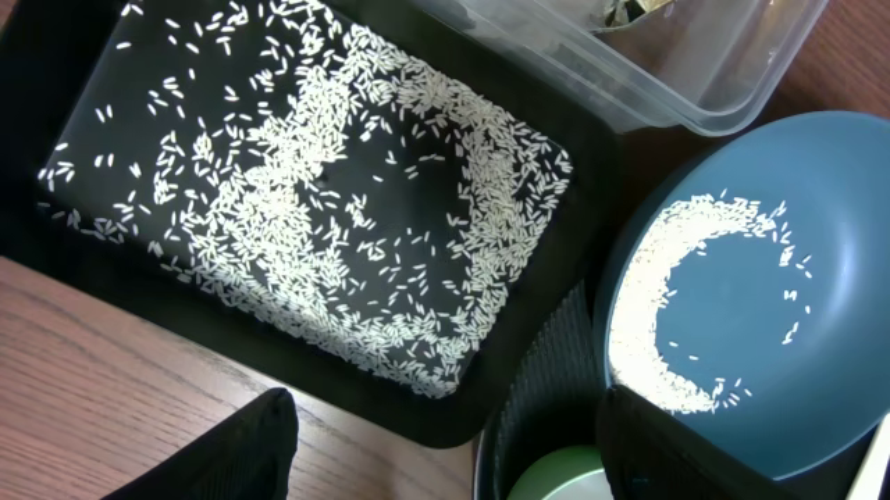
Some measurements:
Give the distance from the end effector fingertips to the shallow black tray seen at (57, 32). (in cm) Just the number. 25.2
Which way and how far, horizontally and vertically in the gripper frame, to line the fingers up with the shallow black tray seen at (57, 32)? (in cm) left by 18.1 / up by 7.2
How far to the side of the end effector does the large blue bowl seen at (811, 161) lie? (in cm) right by 19.3
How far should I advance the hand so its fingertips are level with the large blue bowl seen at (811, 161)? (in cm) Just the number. 16.5
